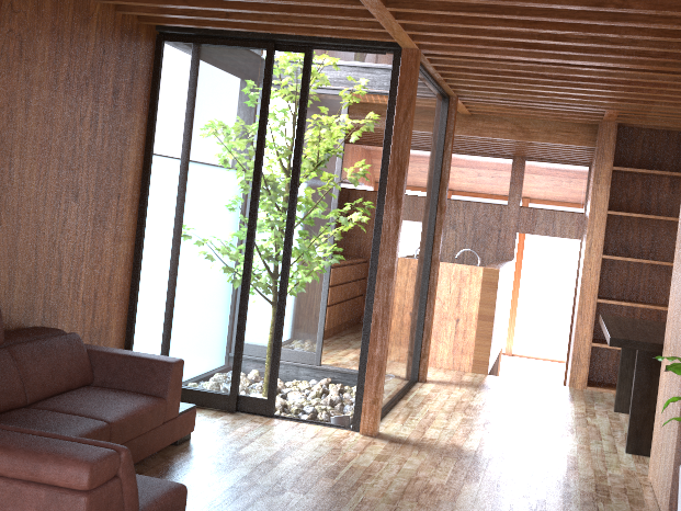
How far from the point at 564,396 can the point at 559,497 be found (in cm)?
305

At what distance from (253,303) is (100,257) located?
97cm

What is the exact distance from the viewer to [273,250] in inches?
235

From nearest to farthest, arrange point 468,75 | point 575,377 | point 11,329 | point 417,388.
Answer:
point 11,329 < point 468,75 < point 417,388 < point 575,377

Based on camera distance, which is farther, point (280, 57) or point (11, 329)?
point (280, 57)

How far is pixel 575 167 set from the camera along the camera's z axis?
1079cm

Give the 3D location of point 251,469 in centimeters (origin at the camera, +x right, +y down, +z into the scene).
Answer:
(-44, 105, 480)

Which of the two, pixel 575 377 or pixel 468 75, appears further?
pixel 575 377

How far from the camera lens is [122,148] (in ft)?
18.9

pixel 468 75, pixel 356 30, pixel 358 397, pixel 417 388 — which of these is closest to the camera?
pixel 356 30

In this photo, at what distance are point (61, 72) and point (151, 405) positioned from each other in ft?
5.81

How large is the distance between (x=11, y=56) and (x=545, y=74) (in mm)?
3202

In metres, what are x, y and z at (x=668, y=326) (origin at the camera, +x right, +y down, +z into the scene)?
(1.82, 0.39, 5.40)

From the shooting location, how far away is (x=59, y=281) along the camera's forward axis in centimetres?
524

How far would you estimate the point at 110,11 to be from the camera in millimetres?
5415

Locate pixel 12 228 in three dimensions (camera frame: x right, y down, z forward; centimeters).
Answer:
(-159, -13, 473)

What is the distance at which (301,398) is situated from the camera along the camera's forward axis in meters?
7.26

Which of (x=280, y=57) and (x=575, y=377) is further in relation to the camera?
(x=575, y=377)

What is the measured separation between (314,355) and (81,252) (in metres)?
2.98

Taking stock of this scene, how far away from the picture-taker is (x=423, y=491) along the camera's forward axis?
15.6 feet

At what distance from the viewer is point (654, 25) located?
14.2 feet

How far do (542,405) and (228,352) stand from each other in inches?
105

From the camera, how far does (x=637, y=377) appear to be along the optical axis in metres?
6.03
